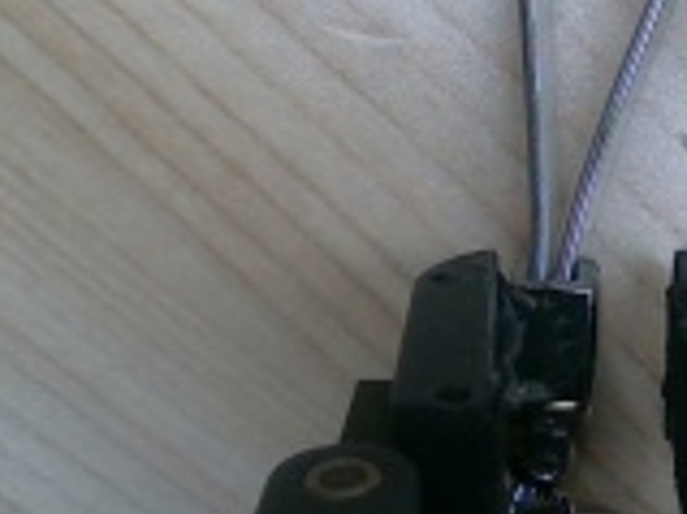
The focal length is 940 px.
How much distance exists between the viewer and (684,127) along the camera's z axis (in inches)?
4.21

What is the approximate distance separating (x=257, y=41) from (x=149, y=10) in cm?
1.3

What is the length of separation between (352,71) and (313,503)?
2.39 inches

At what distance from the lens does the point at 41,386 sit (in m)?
0.118

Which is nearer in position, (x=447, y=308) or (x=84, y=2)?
(x=447, y=308)

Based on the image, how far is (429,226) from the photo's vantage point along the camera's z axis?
112 mm

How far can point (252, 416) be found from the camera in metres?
0.115

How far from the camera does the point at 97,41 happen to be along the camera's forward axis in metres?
0.116

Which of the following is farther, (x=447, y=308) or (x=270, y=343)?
(x=270, y=343)

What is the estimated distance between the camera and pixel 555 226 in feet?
0.358

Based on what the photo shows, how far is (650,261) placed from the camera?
108mm

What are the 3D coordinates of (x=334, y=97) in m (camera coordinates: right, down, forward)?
(-0.001, -0.019, 0.113)

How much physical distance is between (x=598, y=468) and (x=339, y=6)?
63mm

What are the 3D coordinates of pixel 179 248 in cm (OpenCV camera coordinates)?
(-1.9, -0.1, 11.5)

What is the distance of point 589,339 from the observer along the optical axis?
0.286 feet

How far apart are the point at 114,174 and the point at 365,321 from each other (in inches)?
1.33

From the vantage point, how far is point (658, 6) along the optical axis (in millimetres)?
106

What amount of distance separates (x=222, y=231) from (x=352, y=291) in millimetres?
17

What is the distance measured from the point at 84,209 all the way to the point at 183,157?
0.013 metres

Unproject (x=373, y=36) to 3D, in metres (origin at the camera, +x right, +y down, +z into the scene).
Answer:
(0.004, -0.026, 0.112)
